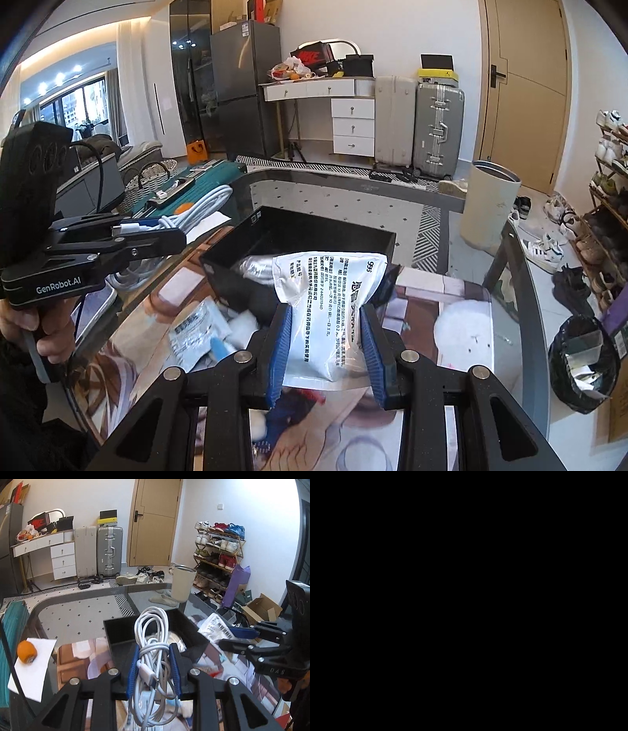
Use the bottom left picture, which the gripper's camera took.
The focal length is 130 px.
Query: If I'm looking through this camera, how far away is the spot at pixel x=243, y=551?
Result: 126cm
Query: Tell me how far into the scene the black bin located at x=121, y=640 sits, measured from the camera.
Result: 28cm
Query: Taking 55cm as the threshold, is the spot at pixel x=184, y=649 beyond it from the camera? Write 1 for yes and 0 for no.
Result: 0
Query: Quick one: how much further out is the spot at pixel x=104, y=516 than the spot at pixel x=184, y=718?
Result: 123cm
